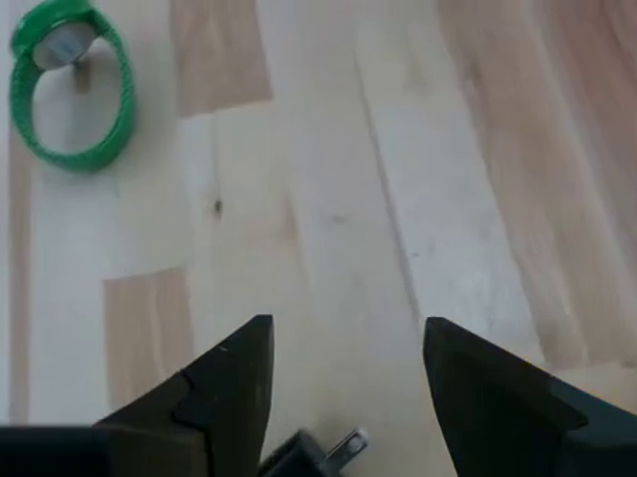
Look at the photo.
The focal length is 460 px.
Sideways bump of the green-banded watch with the gripper: leading edge is right or left, camera view?
[a] left
[b] right
[a] left
If the robot shifts sideways to the camera's right, does it go toward or away from the green-banded watch?
[a] away from
[b] toward
[a] away from
